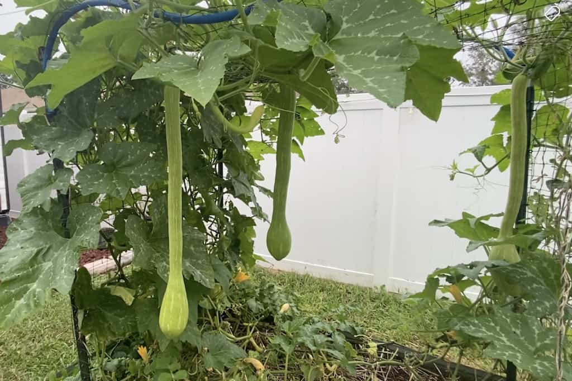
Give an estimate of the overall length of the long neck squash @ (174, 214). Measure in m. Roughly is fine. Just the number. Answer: 0.73
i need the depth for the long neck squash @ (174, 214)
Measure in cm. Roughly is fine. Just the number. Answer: 137
